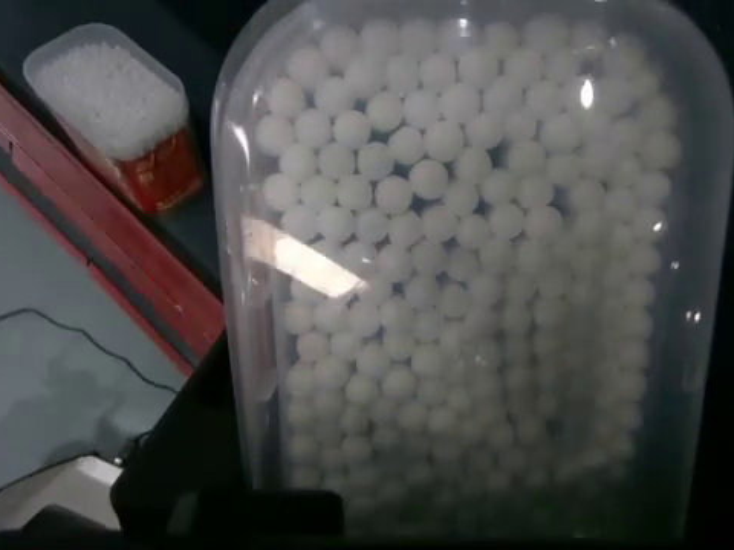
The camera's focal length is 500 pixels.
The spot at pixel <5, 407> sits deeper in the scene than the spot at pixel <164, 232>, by 34.0 inches.
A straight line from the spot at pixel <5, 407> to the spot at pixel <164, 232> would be 45.5 inches long.
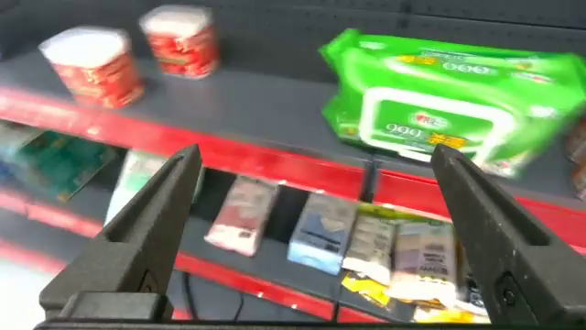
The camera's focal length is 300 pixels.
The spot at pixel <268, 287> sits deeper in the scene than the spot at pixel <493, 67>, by 16.3 inches.
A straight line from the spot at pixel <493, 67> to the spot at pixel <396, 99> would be 3.1 inches long.
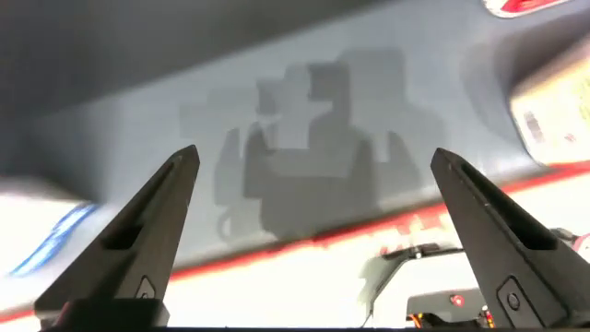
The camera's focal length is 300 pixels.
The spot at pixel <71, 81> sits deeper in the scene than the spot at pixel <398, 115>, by 1.5 inches.
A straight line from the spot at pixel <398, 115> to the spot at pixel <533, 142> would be 3.0 inches long.
